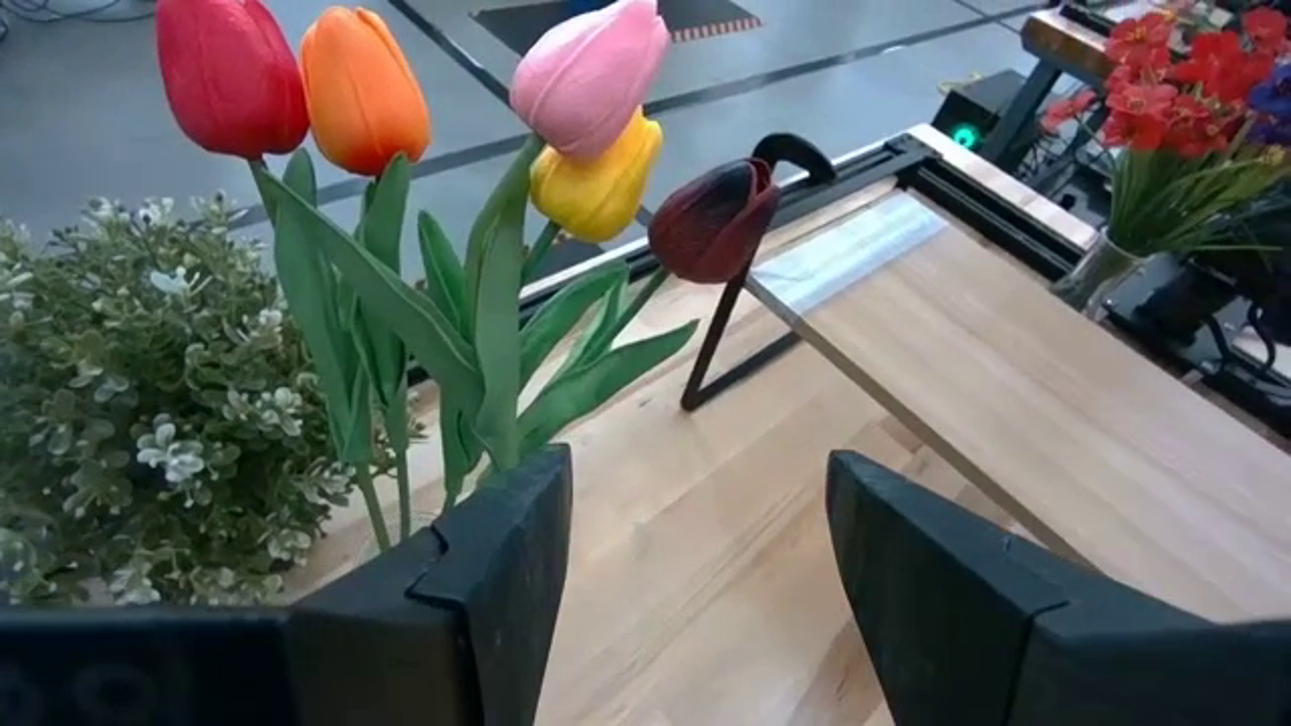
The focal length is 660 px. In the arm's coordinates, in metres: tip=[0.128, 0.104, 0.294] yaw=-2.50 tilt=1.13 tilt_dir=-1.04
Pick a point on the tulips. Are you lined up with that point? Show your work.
Tulips: pixel (384, 122)
Where the gripper would land if lowered vertically: below the image
Offset right in the image ≈ -0.085 m
Offset up in the image ≈ 0.113 m
Image right, in the arm's axes = (cos(yaw), sin(yaw)) = (cos(-2.50), sin(-2.50)) = (-0.801, -0.598)
Image up, in the arm's axes = (-sin(yaw), cos(yaw)) = (0.598, -0.801)
Move = offset right × image right + offset up × image up = -0.085 × (-0.801, -0.598) + 0.113 × (0.598, -0.801) = (0.136, -0.040) m
Goal = tip + move = (0.128, 0.104) + (0.136, -0.040) = (0.264, 0.064) m
Distance to move = √(0.136² + (-0.040)²) = 0.142 m
Lined up (within 0.02 m)? 0.142 ≥ 0.02, so no
